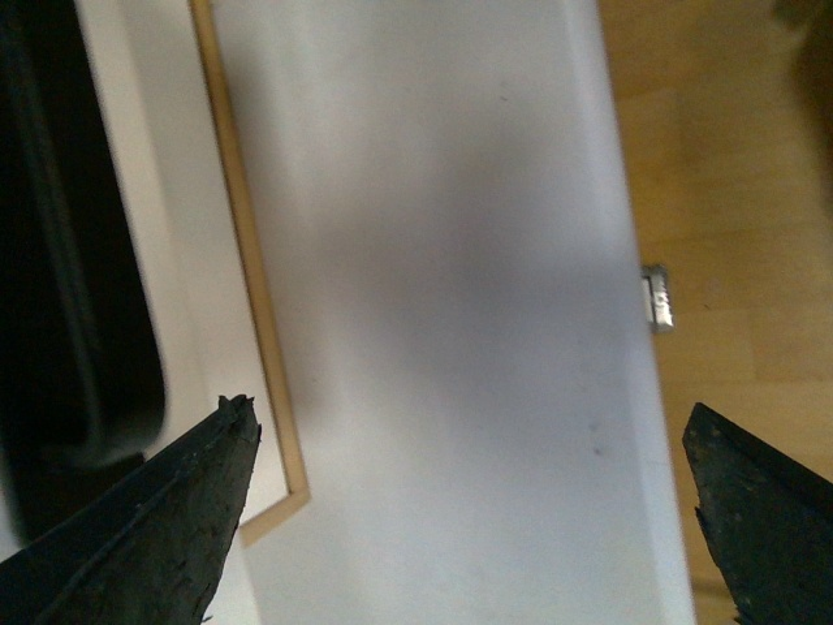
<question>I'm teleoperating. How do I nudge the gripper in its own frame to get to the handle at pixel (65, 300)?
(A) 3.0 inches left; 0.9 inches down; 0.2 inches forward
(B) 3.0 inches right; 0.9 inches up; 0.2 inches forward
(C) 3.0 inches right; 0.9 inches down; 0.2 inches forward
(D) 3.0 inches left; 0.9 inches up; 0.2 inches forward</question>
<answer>D</answer>
